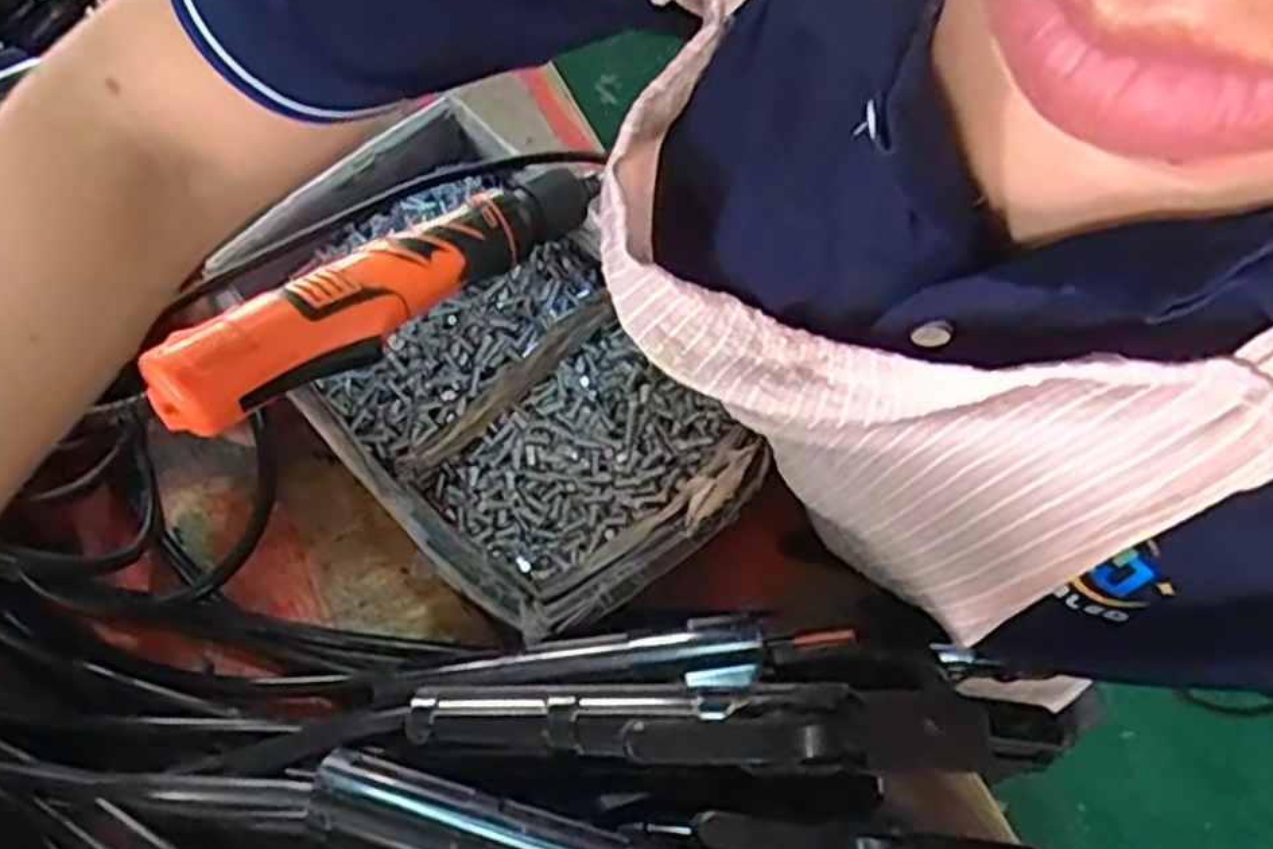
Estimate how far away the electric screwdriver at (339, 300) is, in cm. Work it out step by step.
Edges: (149, 405), (594, 195)
Real size across the view: about 23.0 cm
Size in the image = sqrt((594 - 149)^2 + (405 - 195)^2) = 492 px
Focal length: about 930 px
Distance from the camera = focal length * real size / size in the image = 930 * 23.0 / 492 = 43.5 cm
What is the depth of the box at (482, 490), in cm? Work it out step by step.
Edges: (334, 167), (654, 581)
Real size across the view: about 25.8 cm
Size in the image = sqrt((654 - 334)^2 + (581 - 167)^2) = 523 px
Distance from the camera = focal length * real size / size in the image = 930 * 25.8 / 523 = 45.9 cm
